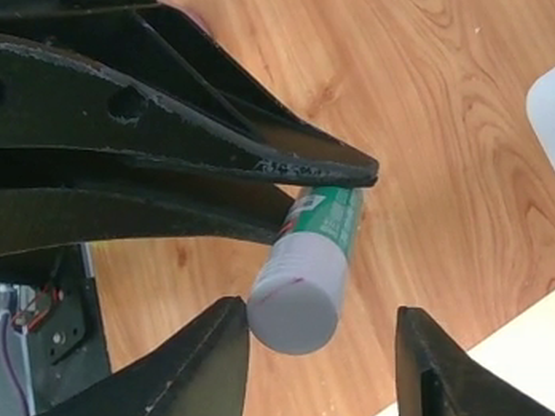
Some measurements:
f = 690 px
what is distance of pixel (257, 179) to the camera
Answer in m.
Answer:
0.177 m
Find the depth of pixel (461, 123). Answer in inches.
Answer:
15.0 in
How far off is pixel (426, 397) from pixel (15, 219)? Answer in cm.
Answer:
9.8 cm
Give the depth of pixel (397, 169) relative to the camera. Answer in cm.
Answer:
40.8 cm
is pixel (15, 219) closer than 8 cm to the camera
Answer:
No
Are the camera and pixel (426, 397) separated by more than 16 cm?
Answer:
No
